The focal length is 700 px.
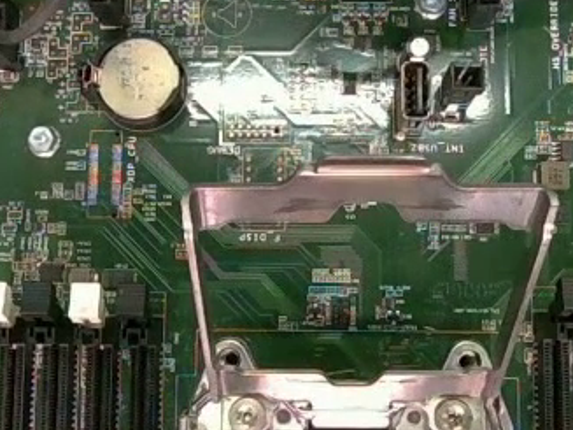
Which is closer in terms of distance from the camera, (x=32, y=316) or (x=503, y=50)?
(x=32, y=316)

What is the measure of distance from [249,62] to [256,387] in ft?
0.257

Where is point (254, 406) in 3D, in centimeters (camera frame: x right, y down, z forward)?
(-0.7, 4.3, 15.4)

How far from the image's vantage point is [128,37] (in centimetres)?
17.0

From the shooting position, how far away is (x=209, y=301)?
16.2cm

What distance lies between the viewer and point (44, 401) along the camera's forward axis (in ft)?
0.520

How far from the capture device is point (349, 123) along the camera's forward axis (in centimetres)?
17.1

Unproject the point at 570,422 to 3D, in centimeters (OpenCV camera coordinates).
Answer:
(6.5, 4.7, 15.4)

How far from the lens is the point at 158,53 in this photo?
0.555 feet

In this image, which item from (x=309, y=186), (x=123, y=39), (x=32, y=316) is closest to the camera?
(x=309, y=186)

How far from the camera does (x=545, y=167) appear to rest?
165 millimetres

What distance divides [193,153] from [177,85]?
1.6 centimetres

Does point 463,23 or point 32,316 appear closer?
point 32,316

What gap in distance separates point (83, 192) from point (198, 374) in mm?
52

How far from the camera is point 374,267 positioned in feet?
0.540

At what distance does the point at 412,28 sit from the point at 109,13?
74 mm

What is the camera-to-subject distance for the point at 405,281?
16.4 cm
